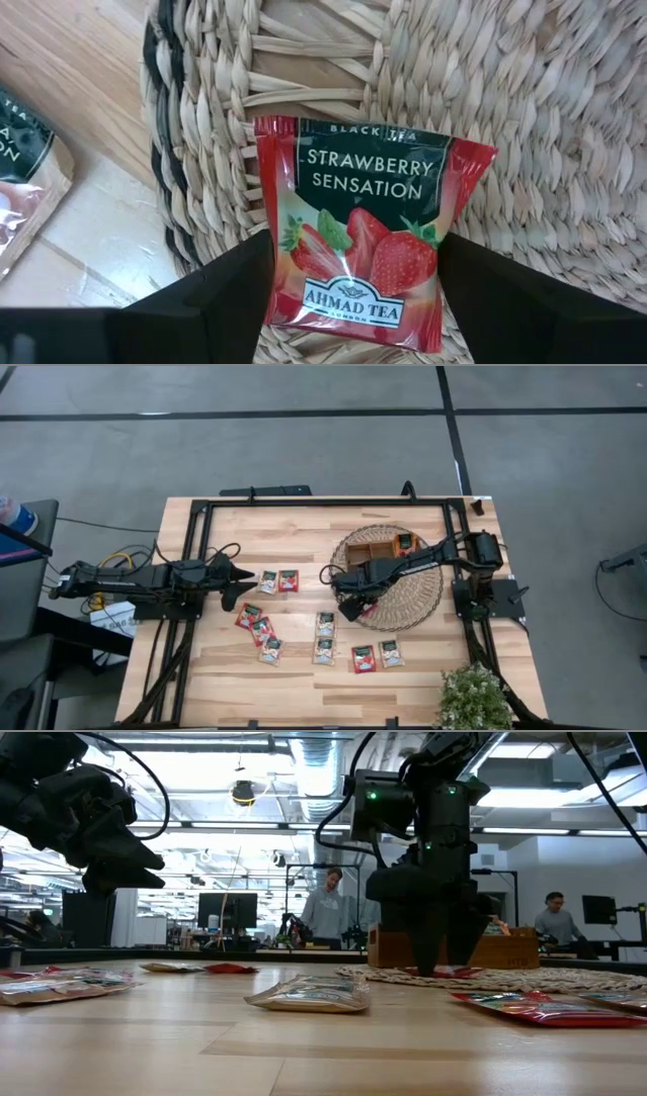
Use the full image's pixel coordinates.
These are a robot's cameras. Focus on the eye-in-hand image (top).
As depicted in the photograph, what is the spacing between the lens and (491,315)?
0.249 ft

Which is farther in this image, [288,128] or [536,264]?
[536,264]

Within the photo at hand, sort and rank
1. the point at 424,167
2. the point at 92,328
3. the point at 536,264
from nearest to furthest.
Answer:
the point at 92,328 → the point at 424,167 → the point at 536,264

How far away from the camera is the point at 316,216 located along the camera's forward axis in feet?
0.289

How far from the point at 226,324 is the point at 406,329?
5.2 cm

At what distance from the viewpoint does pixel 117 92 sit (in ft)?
0.403

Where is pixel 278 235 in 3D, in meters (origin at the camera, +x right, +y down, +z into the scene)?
(-0.013, 0.014, 0.091)

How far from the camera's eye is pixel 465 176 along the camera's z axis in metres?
0.086

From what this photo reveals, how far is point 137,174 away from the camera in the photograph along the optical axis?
5.24 inches

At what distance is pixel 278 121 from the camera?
3.43 inches

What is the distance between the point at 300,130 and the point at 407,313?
5.9 centimetres

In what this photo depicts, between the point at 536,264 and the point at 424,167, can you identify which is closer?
the point at 424,167

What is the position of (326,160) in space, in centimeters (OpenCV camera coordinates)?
(0.0, -0.6, 8.6)

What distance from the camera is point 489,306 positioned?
0.077m

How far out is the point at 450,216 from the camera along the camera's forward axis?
8.9 centimetres

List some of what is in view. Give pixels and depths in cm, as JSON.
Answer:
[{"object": "red strawberry sachet", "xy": [360, 247], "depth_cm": 8.9}]

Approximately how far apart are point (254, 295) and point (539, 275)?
0.067 m

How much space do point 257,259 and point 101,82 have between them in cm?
9.5
